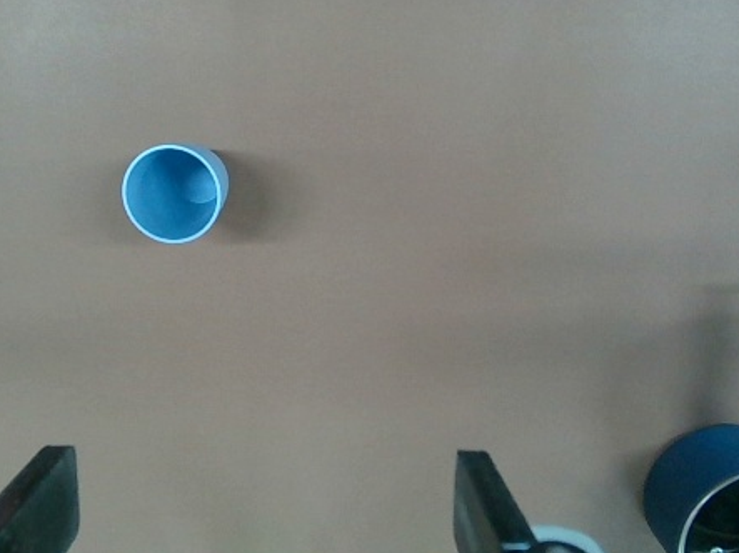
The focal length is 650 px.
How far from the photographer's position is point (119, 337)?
2.097 feet

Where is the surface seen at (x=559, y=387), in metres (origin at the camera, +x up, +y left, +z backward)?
(-0.111, -0.190, -0.678)

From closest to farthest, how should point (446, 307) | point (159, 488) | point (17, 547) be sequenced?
point (17, 547)
point (446, 307)
point (159, 488)

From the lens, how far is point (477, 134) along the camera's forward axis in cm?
60.1

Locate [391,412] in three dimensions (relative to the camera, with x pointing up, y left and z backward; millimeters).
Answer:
(-138, -21, -676)

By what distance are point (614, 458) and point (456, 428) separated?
169mm

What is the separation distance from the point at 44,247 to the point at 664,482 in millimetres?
658

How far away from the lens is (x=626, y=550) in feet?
2.418

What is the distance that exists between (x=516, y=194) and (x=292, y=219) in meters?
0.213

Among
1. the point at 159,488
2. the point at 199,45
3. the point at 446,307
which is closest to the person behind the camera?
the point at 199,45

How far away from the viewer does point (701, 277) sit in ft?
2.140

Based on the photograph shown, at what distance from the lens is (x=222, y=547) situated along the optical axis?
0.713 m

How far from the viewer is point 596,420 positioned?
27.18 inches

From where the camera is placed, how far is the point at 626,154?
614 mm

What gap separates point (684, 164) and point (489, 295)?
21.7 cm

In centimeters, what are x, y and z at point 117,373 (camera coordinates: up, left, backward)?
(-10.0, 25.9, -65.0)

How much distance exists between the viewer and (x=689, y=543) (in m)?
0.647

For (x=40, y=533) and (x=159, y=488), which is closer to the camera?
(x=40, y=533)

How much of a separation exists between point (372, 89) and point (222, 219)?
18.8 centimetres

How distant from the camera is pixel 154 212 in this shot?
0.535 metres

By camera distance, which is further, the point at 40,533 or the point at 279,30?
the point at 279,30

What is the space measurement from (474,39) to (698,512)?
0.478 m

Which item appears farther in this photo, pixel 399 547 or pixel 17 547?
pixel 399 547
